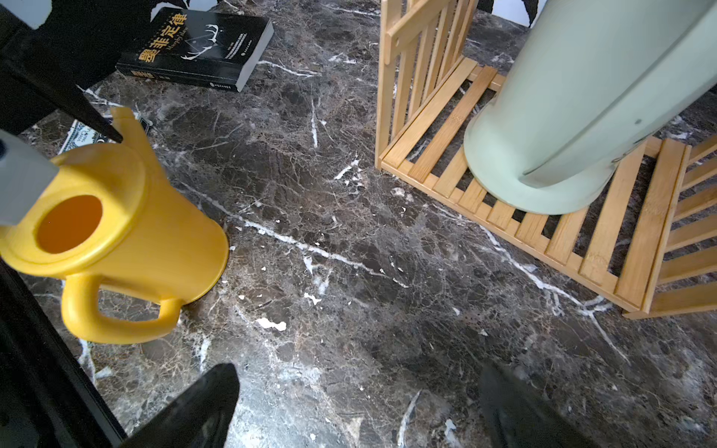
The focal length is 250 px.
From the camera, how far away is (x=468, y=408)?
0.214 metres

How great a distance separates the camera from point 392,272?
0.859ft

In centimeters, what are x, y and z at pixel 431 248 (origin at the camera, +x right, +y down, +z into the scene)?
(8.2, 1.8, 27.0)

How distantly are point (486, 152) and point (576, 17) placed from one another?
0.356 feet

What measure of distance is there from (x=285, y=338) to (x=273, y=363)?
0.073 ft

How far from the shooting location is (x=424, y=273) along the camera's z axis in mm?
260

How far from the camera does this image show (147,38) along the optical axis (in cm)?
41.2

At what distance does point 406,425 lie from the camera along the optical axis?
0.211 meters

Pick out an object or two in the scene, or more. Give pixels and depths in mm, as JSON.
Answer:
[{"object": "bamboo shelf rack", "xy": [427, 155], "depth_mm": 291}, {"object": "black book", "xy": [194, 46], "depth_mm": 400}]

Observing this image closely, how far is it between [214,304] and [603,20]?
35.6 cm

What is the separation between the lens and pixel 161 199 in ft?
0.609

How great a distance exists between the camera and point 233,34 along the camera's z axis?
1.335 ft

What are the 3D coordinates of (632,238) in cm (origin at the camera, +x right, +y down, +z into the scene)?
(27.3, 0.7, 24.6)

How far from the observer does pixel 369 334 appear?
0.240 metres

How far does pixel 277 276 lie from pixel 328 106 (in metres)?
0.233

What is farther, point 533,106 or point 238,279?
point 238,279

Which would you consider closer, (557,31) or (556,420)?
(556,420)

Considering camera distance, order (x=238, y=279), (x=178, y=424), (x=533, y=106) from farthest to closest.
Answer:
(x=238, y=279) > (x=533, y=106) > (x=178, y=424)
